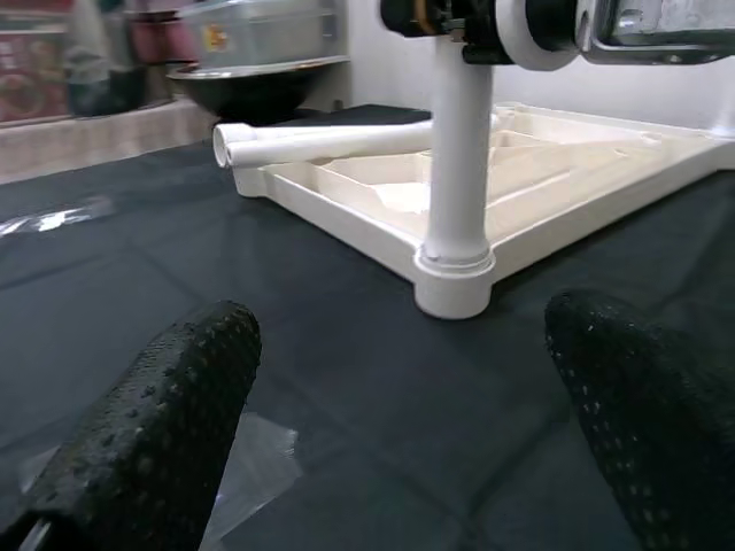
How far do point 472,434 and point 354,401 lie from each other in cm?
5.7

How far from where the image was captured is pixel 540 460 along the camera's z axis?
18.5cm

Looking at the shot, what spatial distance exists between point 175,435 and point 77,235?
43.0 cm

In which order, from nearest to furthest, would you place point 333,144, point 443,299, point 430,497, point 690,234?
point 430,497 → point 443,299 → point 690,234 → point 333,144

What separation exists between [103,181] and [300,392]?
0.48 metres

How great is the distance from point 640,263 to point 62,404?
0.36 metres

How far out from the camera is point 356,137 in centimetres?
48.4

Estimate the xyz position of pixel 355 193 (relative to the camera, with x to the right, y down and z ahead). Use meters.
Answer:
(-0.016, -0.075, 0.417)

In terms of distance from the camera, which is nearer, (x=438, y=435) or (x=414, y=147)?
(x=438, y=435)

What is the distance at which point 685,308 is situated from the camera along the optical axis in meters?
0.27

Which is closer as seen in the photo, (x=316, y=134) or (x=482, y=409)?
(x=482, y=409)

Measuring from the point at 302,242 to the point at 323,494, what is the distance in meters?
0.24

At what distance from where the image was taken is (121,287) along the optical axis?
32.9 centimetres

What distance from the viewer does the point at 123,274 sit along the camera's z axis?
0.35 metres

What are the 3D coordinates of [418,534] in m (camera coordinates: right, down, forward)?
(0.016, 0.091, 0.162)

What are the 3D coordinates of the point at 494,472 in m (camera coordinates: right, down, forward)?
(0.048, 0.078, 0.183)

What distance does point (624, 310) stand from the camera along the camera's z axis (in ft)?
0.27

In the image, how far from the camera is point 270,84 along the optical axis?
878mm

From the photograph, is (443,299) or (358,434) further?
(443,299)

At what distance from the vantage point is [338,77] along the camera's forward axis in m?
0.98

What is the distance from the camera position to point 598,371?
0.264 feet

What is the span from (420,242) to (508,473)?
0.511 ft

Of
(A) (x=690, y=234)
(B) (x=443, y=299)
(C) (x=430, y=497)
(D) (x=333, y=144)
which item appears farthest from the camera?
(D) (x=333, y=144)
